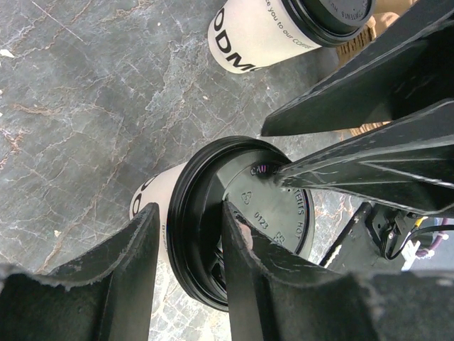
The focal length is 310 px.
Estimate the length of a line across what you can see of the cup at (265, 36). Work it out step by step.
Physical size ≈ 12.3 cm
Edge pixels: (208, 36), (354, 36)
Size in the image = 354 − 208 = 146 px
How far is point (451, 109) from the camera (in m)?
0.106
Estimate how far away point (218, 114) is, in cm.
28.9
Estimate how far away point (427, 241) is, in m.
0.456
